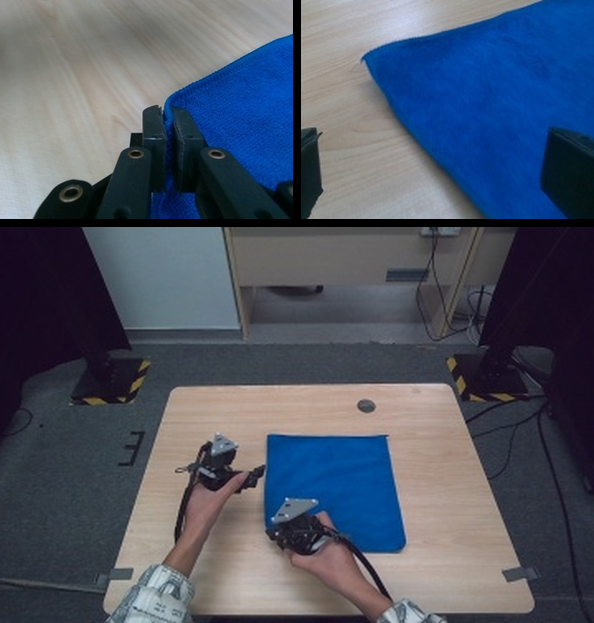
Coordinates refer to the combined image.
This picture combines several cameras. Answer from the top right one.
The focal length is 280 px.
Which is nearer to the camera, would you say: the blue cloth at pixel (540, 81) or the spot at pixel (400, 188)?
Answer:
spot at pixel (400, 188)
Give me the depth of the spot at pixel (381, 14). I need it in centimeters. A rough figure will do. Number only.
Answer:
27
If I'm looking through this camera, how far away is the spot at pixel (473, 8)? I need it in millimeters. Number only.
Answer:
298
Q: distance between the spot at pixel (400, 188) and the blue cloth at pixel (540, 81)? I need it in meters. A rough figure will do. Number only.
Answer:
0.14
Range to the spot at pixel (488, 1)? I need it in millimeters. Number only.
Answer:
311
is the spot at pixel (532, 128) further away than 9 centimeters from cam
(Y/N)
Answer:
Y.
